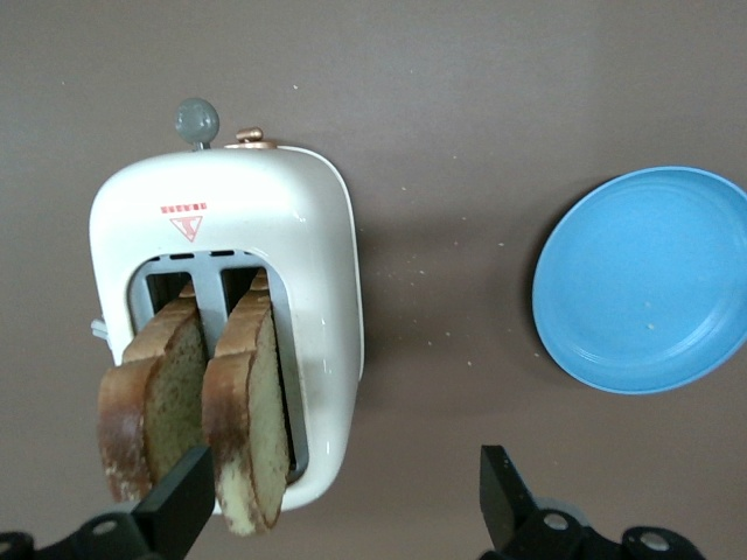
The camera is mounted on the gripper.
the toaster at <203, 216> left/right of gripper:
left
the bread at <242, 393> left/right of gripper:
left
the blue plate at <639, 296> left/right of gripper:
right
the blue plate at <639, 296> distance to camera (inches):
15.6
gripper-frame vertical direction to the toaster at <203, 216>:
up
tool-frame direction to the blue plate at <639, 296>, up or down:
up
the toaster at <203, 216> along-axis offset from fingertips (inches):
2.9
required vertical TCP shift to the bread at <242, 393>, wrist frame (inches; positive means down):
-0.5
